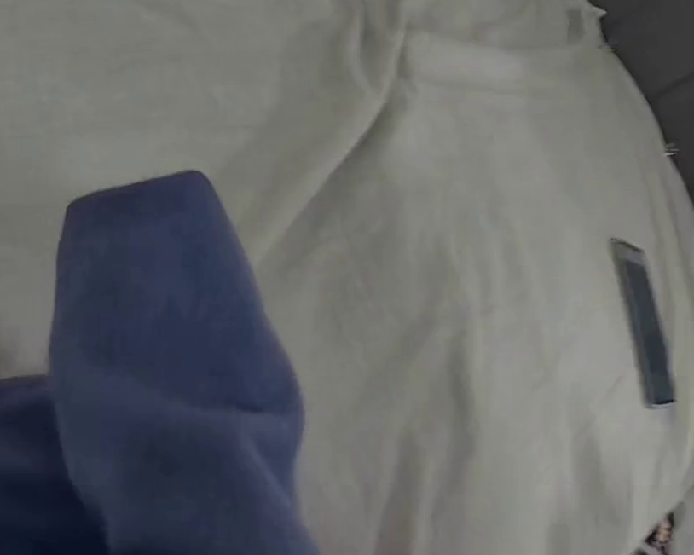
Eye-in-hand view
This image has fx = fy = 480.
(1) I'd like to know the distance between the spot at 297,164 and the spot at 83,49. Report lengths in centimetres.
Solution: Approximately 11.2 centimetres
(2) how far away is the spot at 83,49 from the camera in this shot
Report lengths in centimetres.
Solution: Approximately 18.2 centimetres
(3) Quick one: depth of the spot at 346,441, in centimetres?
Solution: Approximately 18.9 centimetres
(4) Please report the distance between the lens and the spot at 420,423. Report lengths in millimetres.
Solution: Approximately 215 millimetres
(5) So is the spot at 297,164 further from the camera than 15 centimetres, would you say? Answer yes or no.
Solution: Yes
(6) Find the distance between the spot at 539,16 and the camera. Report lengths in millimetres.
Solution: Approximately 581 millimetres
